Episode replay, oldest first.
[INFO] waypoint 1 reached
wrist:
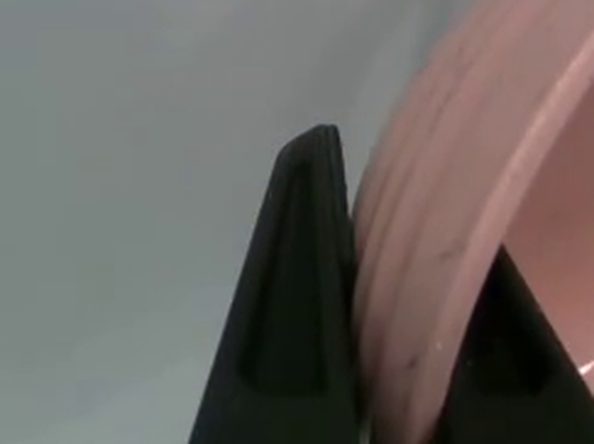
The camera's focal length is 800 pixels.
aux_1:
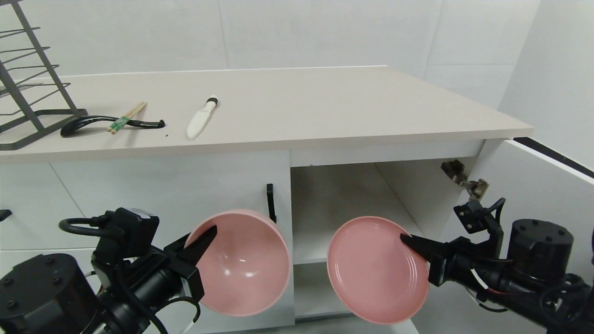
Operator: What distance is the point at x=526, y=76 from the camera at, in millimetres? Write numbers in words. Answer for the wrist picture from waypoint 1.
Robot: Eighty-three millimetres.
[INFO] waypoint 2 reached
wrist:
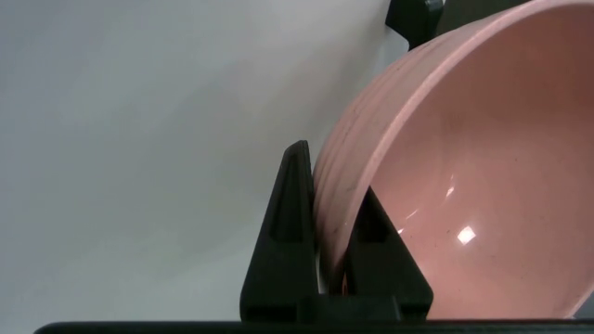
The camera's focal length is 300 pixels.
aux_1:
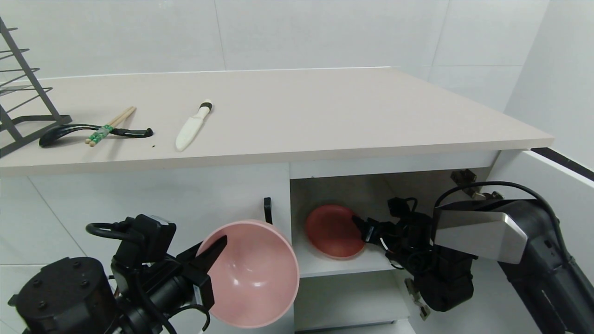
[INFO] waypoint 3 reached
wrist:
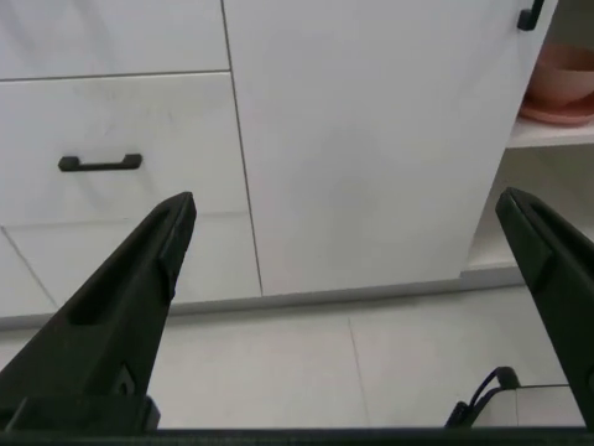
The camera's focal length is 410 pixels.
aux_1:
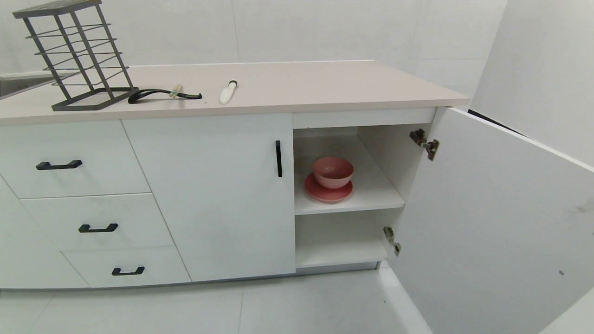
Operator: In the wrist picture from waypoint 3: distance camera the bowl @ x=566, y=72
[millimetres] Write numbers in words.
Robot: Six hundred fifteen millimetres.
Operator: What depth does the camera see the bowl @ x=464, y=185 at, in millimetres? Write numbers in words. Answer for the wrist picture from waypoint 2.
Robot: One hundred seventy millimetres.
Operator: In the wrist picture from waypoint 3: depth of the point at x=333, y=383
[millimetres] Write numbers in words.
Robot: Seven hundred forty-six millimetres.
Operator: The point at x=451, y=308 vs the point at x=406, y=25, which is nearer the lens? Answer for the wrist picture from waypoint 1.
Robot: The point at x=451, y=308.
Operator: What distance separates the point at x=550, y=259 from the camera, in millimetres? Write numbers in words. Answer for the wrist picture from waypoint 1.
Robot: One hundred fifty-seven millimetres.
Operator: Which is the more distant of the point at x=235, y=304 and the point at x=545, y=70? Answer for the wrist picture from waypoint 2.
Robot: The point at x=235, y=304.
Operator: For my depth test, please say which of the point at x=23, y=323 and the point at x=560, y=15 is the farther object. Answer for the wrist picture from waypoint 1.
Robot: The point at x=23, y=323.
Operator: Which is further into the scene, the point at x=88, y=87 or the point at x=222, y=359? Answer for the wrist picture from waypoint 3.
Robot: The point at x=222, y=359.
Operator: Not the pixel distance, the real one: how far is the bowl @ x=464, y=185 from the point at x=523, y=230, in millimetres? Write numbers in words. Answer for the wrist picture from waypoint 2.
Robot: Thirty-nine millimetres.
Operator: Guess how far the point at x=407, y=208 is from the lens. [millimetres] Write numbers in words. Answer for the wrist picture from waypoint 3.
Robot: Six hundred fifty-one millimetres.
